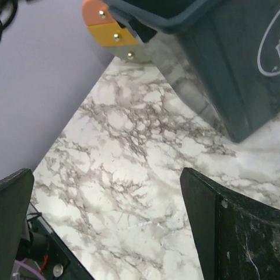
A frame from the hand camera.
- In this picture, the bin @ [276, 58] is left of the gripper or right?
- Right.
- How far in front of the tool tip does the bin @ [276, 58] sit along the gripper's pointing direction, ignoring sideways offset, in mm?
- Approx. 244 millimetres.
